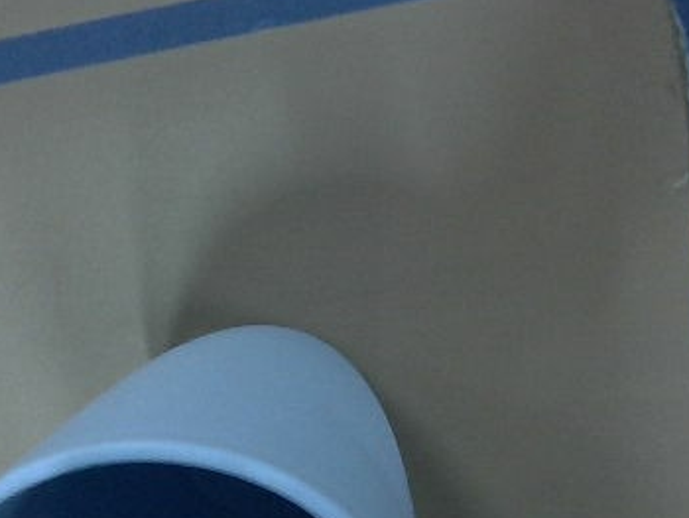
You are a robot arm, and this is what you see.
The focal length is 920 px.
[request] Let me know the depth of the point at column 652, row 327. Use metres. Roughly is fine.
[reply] It's roughly 0.21 metres from the lens.
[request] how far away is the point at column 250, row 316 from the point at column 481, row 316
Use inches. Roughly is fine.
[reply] 2 inches
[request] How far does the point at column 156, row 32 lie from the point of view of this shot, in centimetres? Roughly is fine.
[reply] Estimated at 21 centimetres.
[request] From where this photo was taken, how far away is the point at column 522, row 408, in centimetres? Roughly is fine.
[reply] 22 centimetres.
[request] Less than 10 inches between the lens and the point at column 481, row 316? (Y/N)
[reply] Y
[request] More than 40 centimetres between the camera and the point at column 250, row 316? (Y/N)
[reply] N
